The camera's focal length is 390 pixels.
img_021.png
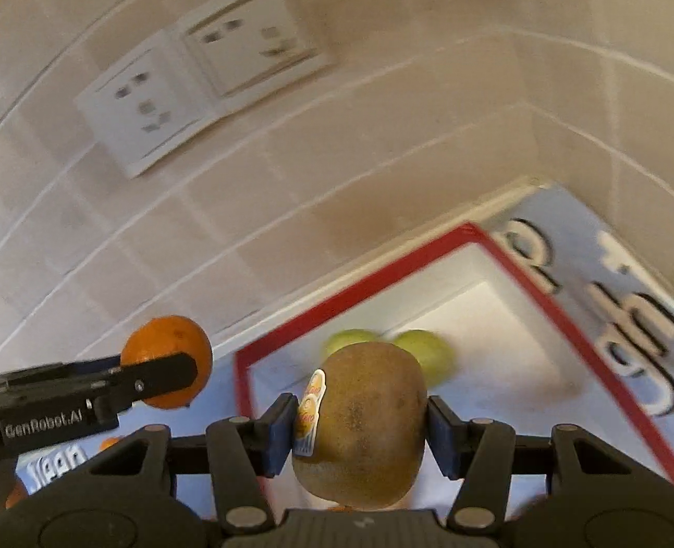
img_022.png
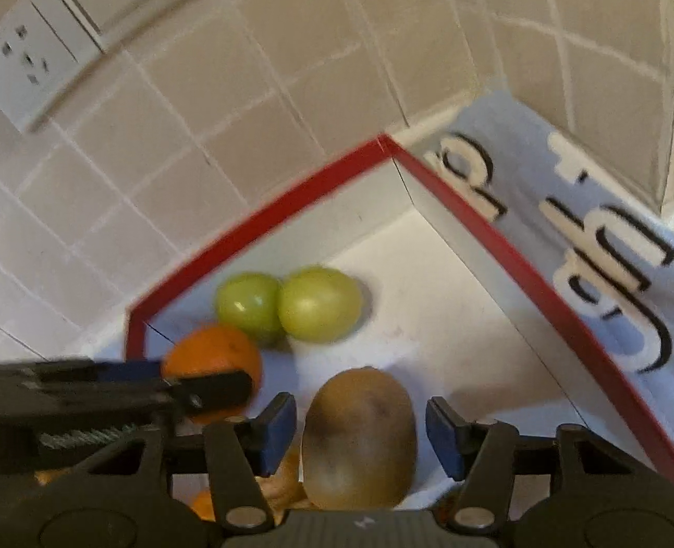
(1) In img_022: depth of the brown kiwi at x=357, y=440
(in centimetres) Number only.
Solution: 11.0
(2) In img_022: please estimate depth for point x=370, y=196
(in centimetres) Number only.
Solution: 26.5
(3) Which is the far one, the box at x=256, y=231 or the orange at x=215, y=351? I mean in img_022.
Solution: box
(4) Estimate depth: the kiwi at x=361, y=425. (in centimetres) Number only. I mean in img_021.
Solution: 11.0
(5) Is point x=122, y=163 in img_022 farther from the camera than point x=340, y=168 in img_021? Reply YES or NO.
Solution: NO
